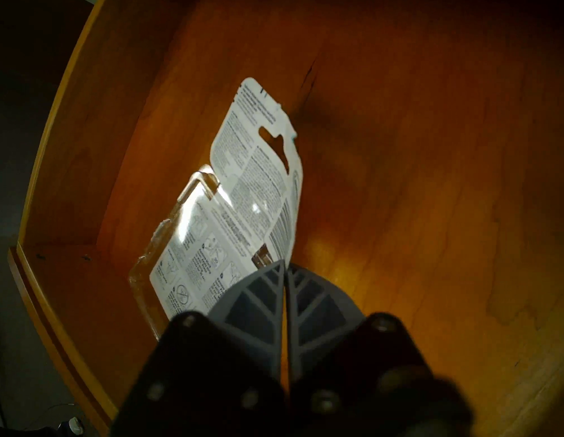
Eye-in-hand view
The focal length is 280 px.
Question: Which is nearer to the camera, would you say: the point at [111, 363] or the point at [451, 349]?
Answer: point at [451, 349]

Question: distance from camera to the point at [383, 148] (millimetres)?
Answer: 150

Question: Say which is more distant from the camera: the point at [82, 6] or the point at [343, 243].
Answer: point at [82, 6]

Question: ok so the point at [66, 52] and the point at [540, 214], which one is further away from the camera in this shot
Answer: point at [66, 52]

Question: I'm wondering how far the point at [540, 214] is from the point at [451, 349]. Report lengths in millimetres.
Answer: 81

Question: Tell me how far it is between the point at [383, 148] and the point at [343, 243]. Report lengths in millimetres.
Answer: 59

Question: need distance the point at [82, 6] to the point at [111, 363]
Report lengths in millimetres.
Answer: 643

